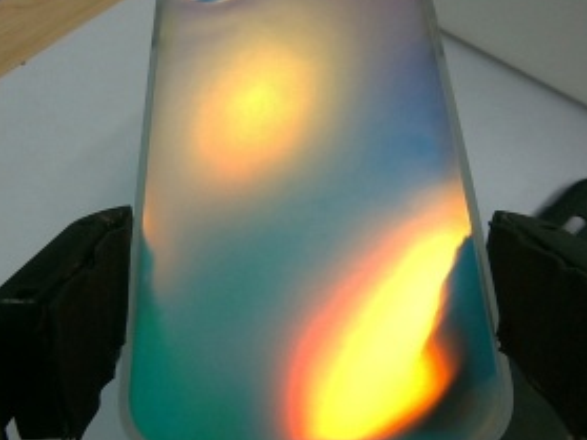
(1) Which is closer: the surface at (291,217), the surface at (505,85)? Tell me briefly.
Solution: It's the surface at (291,217).
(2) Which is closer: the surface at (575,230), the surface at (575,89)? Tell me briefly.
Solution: It's the surface at (575,230).
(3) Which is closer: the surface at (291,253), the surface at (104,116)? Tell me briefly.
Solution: It's the surface at (291,253).
